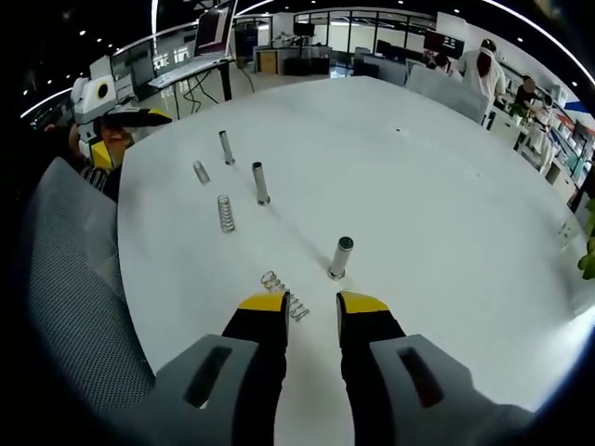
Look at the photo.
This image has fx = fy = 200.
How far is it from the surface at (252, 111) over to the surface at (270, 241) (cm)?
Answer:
44.7cm.
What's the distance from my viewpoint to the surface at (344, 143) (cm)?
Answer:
38.1cm.
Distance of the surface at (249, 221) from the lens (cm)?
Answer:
23.3cm.
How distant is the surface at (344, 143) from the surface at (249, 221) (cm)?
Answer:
26.0cm.
